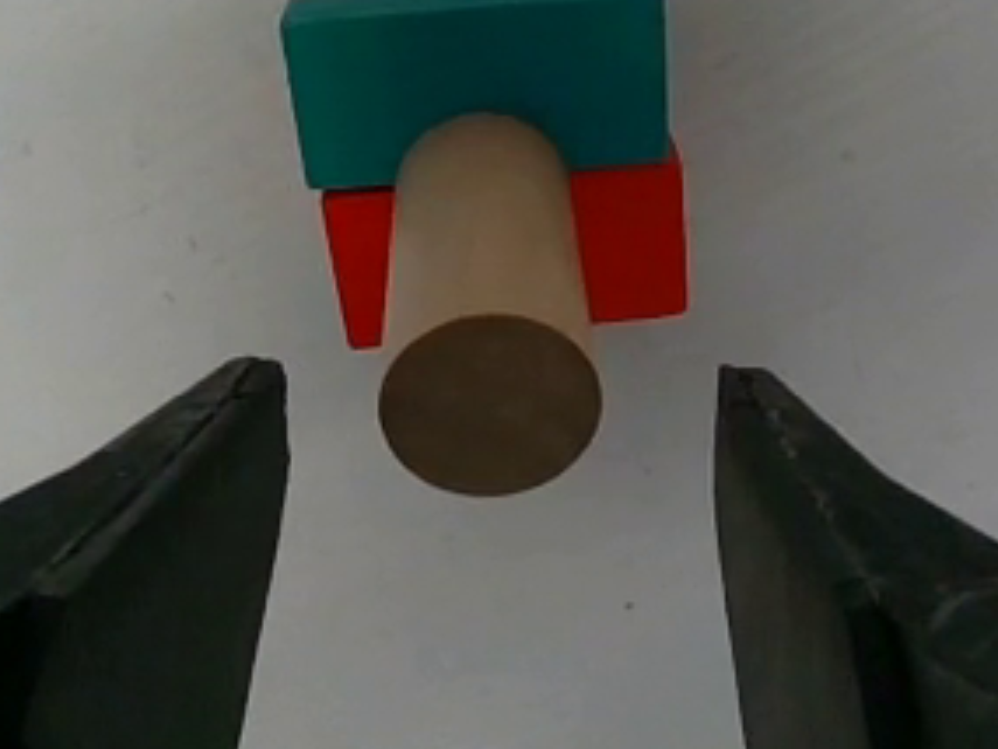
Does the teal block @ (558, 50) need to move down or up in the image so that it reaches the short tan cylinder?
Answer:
down
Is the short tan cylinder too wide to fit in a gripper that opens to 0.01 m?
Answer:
yes
